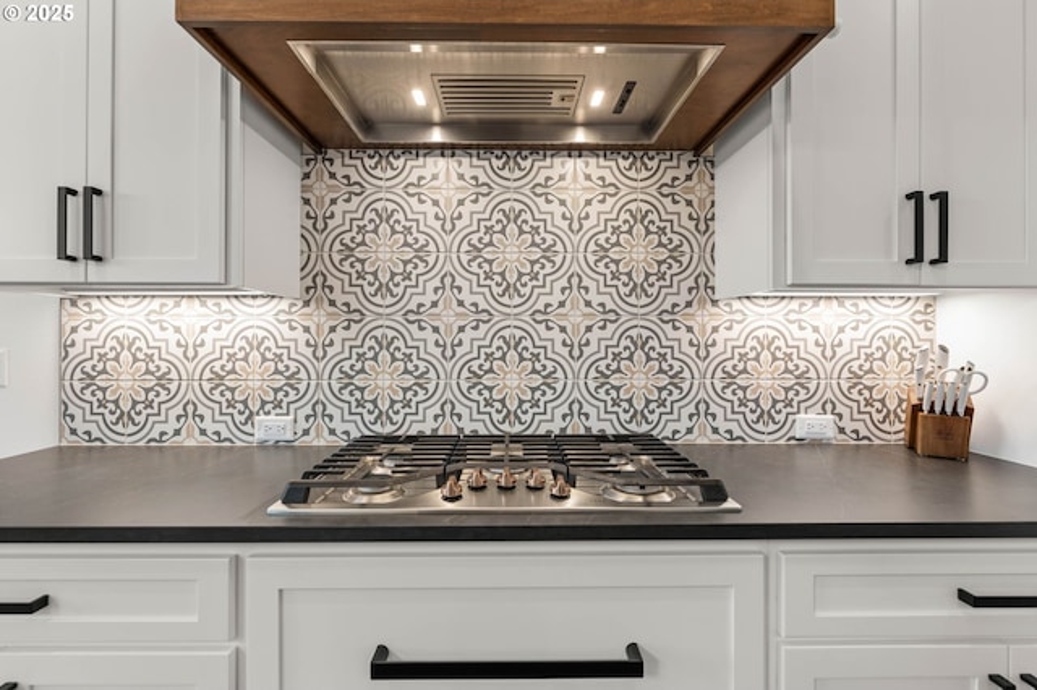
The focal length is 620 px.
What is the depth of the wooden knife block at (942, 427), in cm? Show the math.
Edges: (904, 419), (972, 428)
Actual size ~ 17.2 cm
Size in the image = sqrt((972 - 904)**2 + (428 - 419)**2) = 69 px
Distance from the camera = focal length * actual size / size in the image = 620 * 17.2 / 69 = 154.6 cm
